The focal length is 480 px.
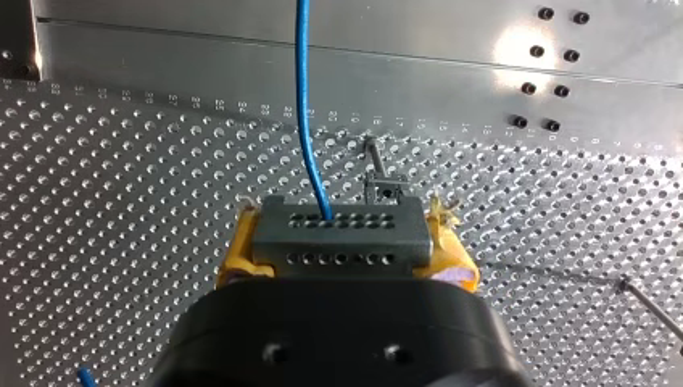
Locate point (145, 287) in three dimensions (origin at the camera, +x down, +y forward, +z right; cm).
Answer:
(9.0, 49.4, -19.8)

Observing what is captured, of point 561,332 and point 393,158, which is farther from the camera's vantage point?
point 561,332

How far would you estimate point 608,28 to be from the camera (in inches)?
15.96

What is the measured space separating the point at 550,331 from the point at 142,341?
0.436m

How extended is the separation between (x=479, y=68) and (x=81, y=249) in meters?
0.412

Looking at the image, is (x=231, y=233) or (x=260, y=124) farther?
(x=231, y=233)

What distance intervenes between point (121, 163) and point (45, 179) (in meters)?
0.074

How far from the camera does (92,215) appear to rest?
0.462m

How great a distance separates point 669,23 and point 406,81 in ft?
0.735

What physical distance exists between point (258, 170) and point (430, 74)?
17.7cm

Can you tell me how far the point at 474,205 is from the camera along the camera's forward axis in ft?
1.523

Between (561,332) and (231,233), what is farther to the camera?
(561,332)

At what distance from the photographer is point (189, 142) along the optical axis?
17.21 inches

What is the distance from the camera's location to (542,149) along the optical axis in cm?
44.4

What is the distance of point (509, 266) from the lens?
0.491 metres

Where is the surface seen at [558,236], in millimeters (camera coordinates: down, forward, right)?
(36, 479, 216)

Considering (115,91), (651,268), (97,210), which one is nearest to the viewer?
(115,91)

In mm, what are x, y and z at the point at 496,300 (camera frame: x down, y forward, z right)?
(105, 505, 164)

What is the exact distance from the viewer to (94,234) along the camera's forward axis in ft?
1.541

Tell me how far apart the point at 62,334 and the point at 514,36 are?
533mm

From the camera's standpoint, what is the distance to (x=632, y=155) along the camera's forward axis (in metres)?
0.448

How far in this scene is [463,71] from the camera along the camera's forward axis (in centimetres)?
41.7

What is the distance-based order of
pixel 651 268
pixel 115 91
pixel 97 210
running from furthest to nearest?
pixel 651 268 > pixel 97 210 > pixel 115 91
